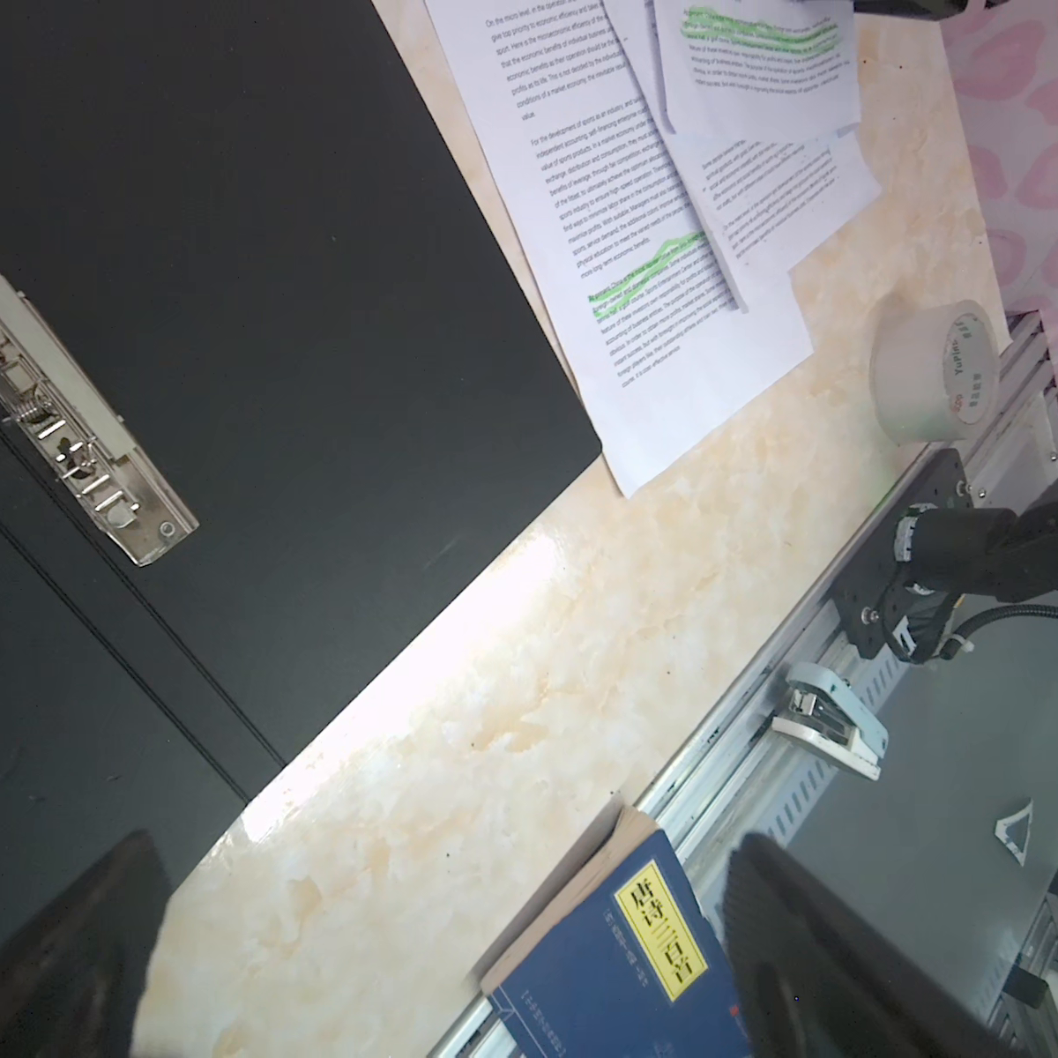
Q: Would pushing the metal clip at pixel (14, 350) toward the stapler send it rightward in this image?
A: yes
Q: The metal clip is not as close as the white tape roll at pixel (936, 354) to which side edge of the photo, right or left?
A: right
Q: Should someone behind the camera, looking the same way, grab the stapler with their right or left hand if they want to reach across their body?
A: left
